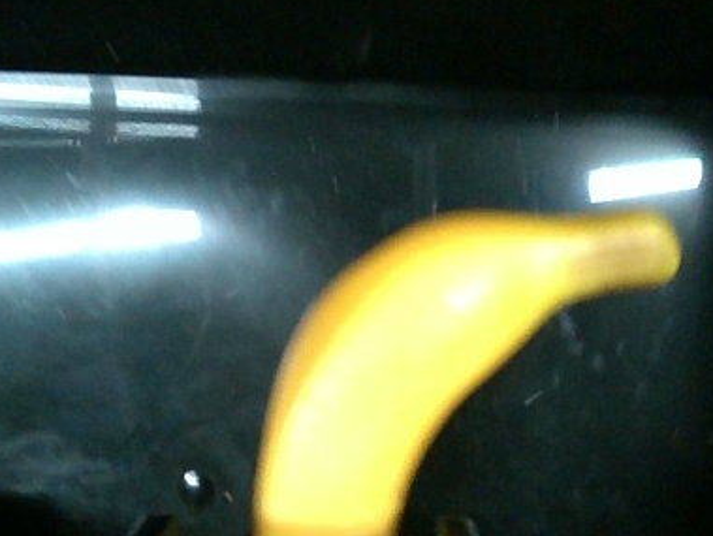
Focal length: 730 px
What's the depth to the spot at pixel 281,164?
It's 19.0 centimeters away.

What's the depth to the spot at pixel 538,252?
It's 15.0 centimeters away.

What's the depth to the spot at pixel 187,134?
It's 19.2 centimeters away.

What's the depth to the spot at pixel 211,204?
It's 19.2 centimeters away.

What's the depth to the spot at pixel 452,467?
It's 18.7 centimeters away.

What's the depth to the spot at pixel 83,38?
It's 16.8 centimeters away.

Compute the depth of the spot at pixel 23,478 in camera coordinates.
The spot at pixel 23,478 sits about 20.0 centimeters away.

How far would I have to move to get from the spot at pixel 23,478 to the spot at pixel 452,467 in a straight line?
roughly 11.9 centimeters

